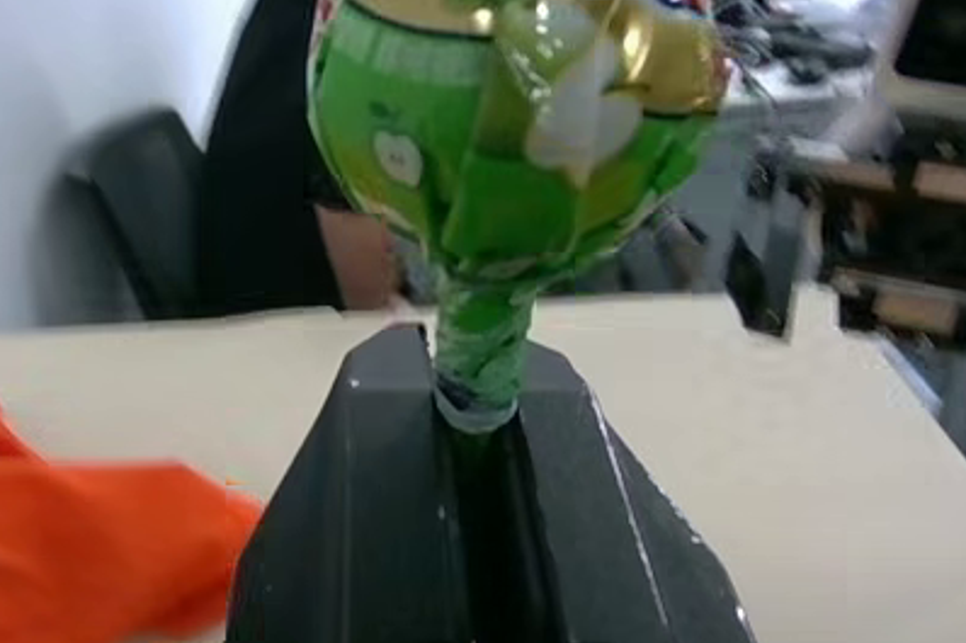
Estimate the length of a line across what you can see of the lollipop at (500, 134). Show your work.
Physical size ≈ 3.0 cm
Edges: (354, 203), (716, 34)
Apparent size = √((716 − 354)² + (203 − 34)²) = 400 px
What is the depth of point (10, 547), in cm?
51.0
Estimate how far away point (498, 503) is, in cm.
7.1
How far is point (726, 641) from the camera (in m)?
0.06
